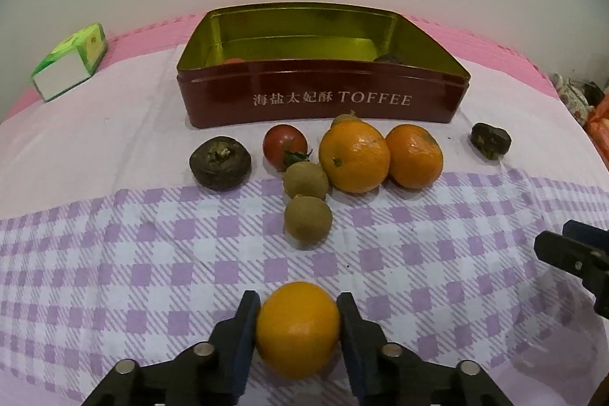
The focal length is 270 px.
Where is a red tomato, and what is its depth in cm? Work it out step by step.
Position in the image: (284, 143)
Endpoints: (264, 155), (304, 136)
Span in the image = sqrt((304 - 264)^2 + (155 - 136)^2) = 44 px
True span: about 2.6 cm
Distance = focal length * true span / span in the image = 270 * 2.6 / 44 = 16.0 cm
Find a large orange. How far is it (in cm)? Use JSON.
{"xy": [354, 157], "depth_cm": 13.2}
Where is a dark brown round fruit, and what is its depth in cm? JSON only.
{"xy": [220, 162], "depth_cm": 14.3}
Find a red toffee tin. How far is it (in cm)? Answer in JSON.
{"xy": [321, 98], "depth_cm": 17.2}
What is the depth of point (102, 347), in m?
0.108
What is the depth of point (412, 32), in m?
0.221
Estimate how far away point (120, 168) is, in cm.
16.4
